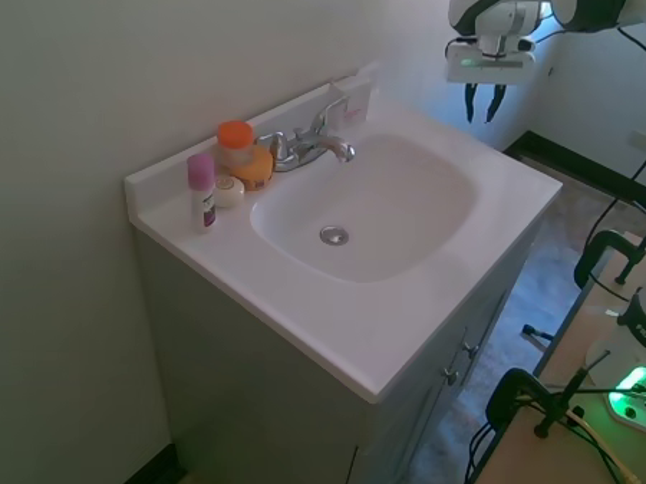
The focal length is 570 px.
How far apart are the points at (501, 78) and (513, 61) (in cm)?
4.3
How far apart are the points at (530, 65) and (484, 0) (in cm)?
29.9
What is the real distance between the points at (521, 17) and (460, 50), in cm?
17.5
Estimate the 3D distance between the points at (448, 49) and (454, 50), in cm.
1.6
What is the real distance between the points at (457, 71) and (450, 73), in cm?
1.6
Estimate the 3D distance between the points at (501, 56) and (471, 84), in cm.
8.6
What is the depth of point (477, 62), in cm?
123.7
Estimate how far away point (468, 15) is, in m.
1.04
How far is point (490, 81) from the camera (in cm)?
126.0
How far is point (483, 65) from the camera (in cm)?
124.1
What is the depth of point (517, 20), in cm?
107.0
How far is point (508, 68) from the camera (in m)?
1.24
